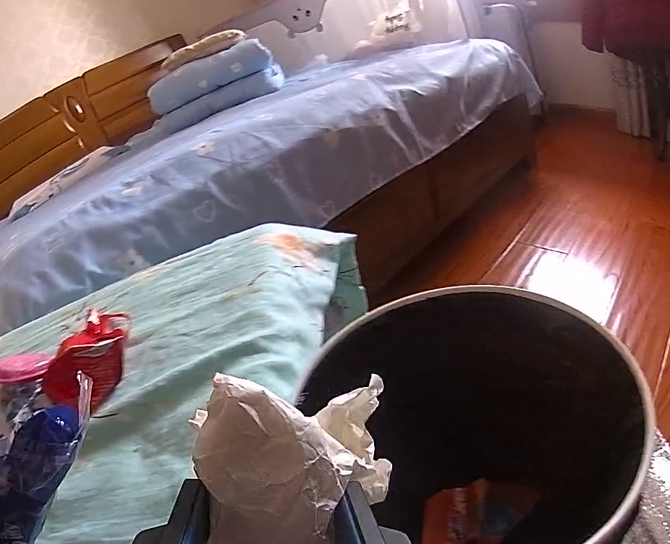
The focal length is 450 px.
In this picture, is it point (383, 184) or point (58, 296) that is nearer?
point (58, 296)

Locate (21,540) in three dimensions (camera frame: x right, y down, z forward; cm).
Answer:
(-12.6, 10.2, 12.2)

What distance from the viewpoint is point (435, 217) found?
118.9cm

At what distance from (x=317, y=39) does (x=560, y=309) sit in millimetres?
2235

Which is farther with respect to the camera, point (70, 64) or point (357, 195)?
point (70, 64)

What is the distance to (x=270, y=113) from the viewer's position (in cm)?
85.8

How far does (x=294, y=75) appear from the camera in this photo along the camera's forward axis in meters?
2.142

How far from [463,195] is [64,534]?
127.2cm

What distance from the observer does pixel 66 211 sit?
695 mm

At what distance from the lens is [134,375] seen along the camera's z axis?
0.289m

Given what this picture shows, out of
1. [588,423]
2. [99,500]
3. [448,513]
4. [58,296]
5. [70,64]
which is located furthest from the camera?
[70,64]

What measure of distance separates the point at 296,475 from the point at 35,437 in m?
0.106

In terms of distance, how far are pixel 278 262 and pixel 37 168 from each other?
7.999 feet

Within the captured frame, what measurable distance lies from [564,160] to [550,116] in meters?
0.695

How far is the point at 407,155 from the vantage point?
1.015 metres

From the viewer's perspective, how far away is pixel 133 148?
1952mm

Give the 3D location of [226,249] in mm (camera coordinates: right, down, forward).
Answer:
(-102, -23, 420)

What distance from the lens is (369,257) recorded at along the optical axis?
1.011 meters

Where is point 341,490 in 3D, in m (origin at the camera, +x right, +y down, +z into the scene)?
(0.003, 0.055, 0.103)

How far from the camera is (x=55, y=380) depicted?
255mm

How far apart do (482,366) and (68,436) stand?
10.38 inches

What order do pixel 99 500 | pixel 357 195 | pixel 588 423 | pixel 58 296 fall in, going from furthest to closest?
pixel 357 195
pixel 58 296
pixel 588 423
pixel 99 500
